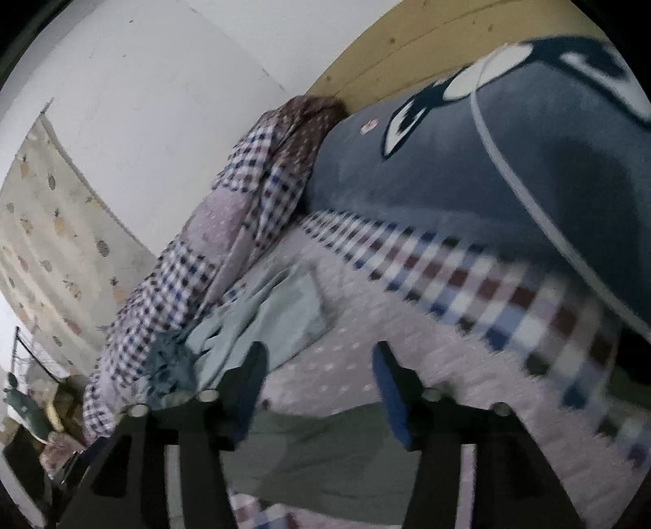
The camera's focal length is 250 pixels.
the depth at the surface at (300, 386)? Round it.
0.33 meters
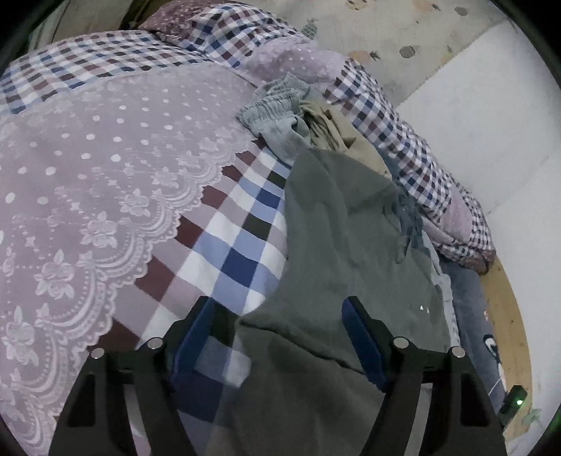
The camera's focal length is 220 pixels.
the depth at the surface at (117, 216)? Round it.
0.11 meters
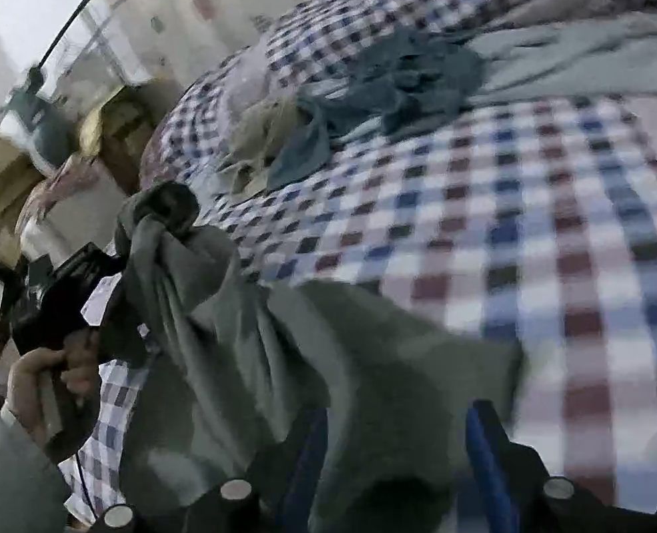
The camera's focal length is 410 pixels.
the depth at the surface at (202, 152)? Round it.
1.13 meters
